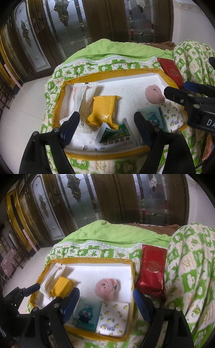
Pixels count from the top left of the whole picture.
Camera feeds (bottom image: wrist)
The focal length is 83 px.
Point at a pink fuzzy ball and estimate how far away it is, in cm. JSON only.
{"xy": [106, 289], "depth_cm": 17.1}
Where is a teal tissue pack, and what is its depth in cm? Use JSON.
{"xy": [87, 316], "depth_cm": 15.0}
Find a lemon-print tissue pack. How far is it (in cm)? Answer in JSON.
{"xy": [113, 317], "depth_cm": 13.7}
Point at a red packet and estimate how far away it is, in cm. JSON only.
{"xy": [152, 271], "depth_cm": 17.6}
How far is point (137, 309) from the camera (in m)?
0.148
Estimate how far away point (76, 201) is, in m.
0.751
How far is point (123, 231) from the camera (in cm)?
30.6
